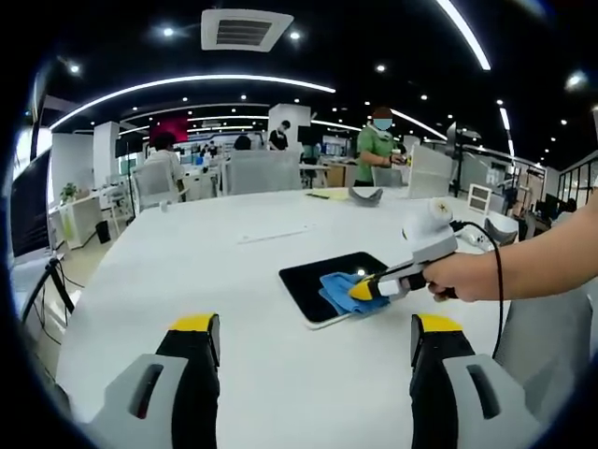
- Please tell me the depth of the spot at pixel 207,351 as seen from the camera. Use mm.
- 70 millimeters.
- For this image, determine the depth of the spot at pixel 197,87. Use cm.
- 332.7 centimeters.
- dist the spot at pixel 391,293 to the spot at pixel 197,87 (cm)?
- 552.1 centimeters.
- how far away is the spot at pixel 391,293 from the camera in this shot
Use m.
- 0.251 meters.
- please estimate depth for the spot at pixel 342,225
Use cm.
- 66.6 centimeters.
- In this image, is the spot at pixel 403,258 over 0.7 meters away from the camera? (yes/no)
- No.
